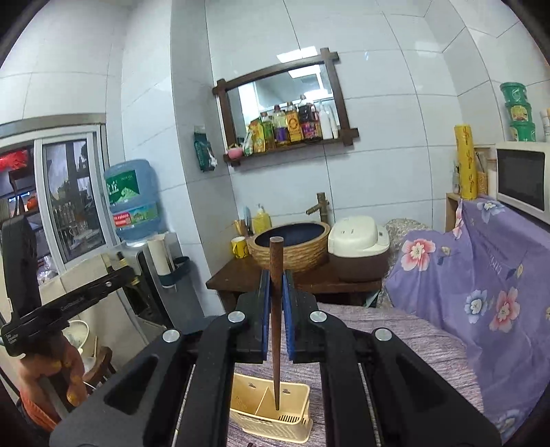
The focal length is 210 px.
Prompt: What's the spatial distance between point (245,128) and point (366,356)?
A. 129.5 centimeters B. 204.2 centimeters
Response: A. 129.5 centimeters

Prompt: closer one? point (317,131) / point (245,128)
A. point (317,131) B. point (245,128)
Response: A. point (317,131)

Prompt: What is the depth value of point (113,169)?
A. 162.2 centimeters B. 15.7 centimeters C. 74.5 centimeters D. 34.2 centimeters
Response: C. 74.5 centimeters

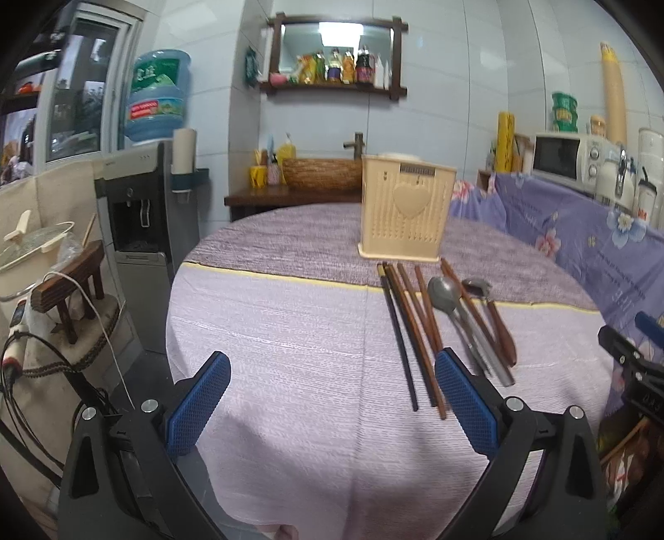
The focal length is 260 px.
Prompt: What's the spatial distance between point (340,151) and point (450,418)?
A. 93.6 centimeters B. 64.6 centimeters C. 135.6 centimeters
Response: C. 135.6 centimeters

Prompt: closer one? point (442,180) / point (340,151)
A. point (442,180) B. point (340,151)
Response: A. point (442,180)

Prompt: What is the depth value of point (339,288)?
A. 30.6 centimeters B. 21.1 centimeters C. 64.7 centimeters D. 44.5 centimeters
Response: A. 30.6 centimeters

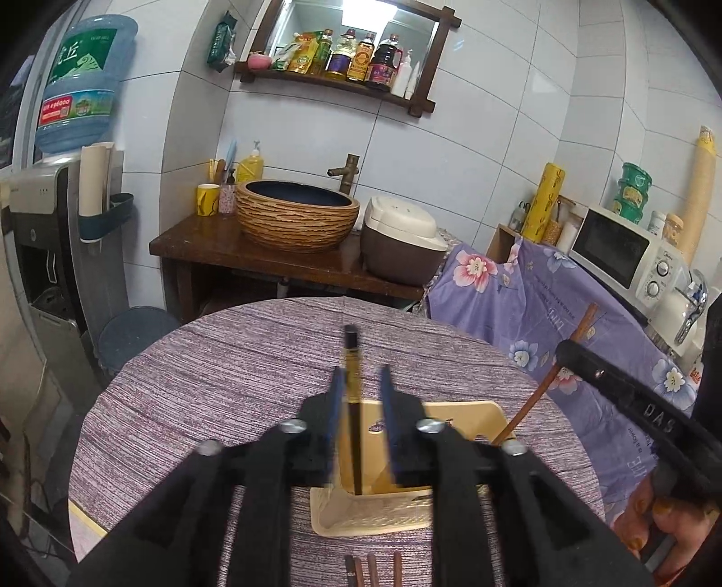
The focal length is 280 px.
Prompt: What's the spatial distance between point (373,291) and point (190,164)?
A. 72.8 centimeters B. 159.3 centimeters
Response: A. 72.8 centimeters

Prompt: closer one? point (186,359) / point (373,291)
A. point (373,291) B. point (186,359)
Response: B. point (186,359)

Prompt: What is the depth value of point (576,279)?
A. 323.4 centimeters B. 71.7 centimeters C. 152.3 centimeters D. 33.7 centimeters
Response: B. 71.7 centimeters

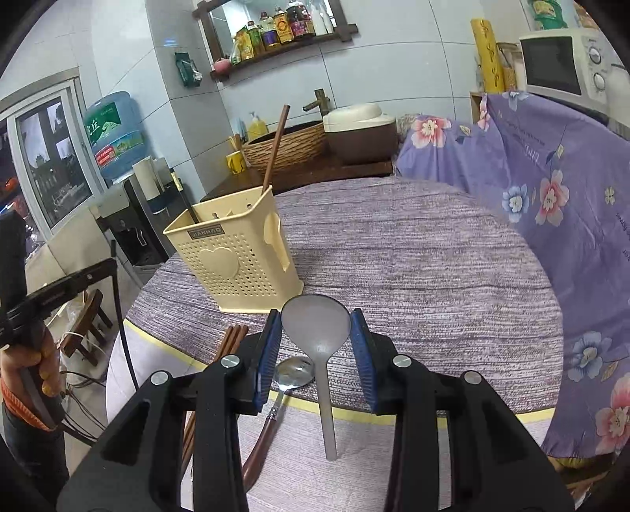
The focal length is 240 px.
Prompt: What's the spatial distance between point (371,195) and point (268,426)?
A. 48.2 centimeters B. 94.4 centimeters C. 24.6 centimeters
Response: A. 48.2 centimeters

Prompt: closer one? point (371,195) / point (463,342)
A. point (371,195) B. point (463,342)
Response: B. point (463,342)

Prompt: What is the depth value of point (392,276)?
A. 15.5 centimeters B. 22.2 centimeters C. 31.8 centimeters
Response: C. 31.8 centimeters

